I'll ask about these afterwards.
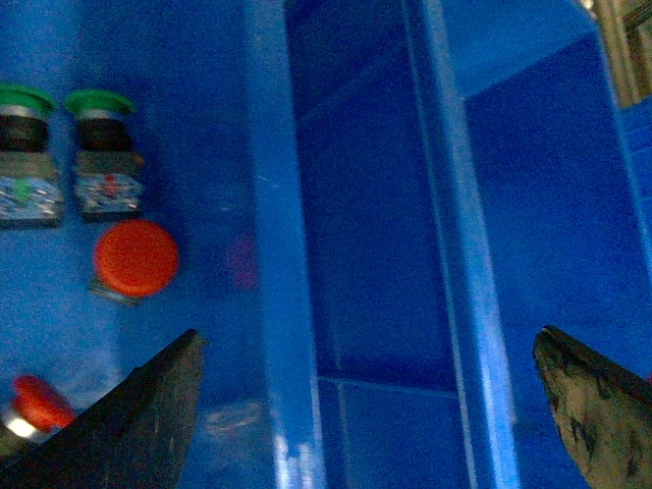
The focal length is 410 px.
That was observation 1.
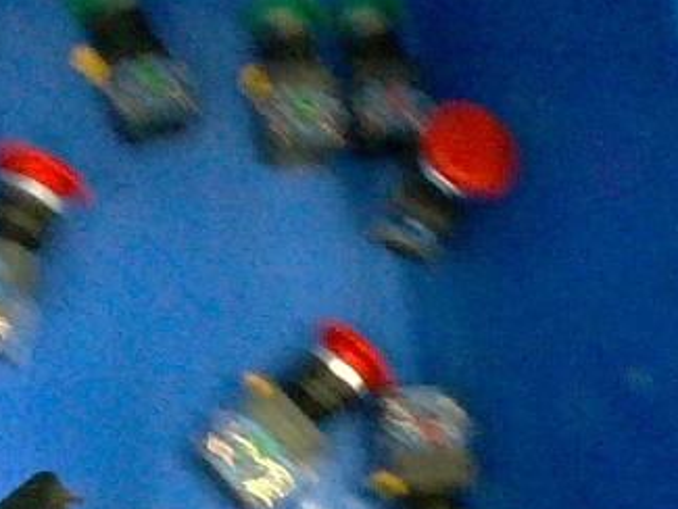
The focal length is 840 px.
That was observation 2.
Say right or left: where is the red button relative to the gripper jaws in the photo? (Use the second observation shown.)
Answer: Right.
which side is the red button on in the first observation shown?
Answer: Left.
